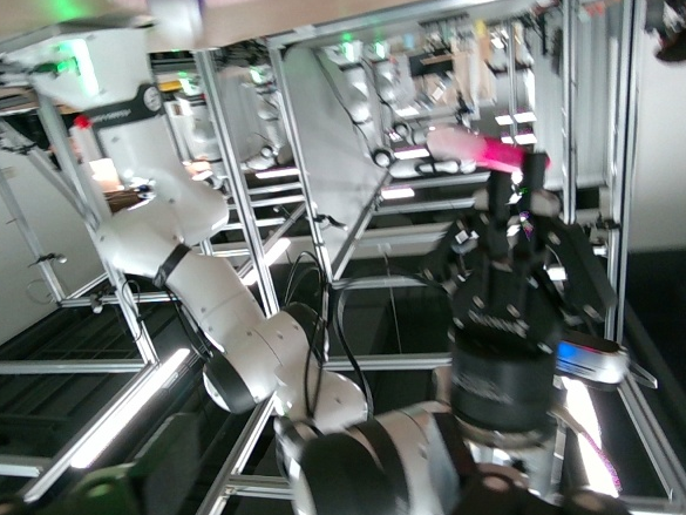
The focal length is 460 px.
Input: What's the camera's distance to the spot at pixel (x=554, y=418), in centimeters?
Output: It's about 37.0 cm away.
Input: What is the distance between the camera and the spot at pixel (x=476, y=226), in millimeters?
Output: It's roughly 373 mm from the lens.
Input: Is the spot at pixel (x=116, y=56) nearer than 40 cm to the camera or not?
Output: No.
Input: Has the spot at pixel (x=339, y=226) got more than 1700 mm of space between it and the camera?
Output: Yes.
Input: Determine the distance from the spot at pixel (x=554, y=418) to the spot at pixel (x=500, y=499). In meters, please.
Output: Looks like 0.311 m.
